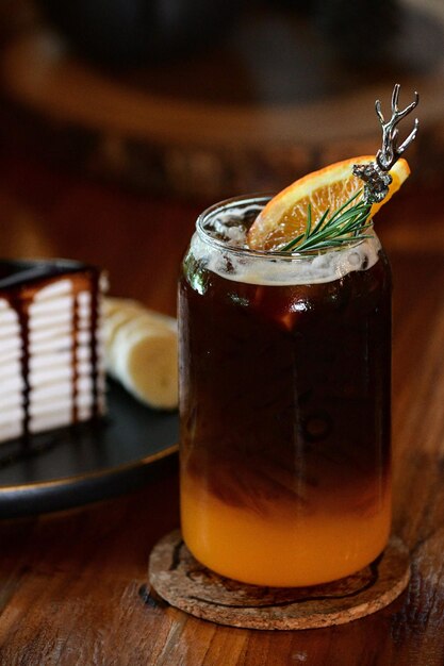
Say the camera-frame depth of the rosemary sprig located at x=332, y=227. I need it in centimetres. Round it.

approximately 61 centimetres

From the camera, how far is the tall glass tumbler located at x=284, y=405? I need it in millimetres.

approximately 619 millimetres

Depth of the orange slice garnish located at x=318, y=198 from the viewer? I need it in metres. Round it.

approximately 0.62 metres

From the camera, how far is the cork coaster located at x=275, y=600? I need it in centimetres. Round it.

approximately 64 centimetres

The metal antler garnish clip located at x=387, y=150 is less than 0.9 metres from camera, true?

yes

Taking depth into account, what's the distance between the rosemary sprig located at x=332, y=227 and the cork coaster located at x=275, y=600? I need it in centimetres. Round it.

approximately 14 centimetres

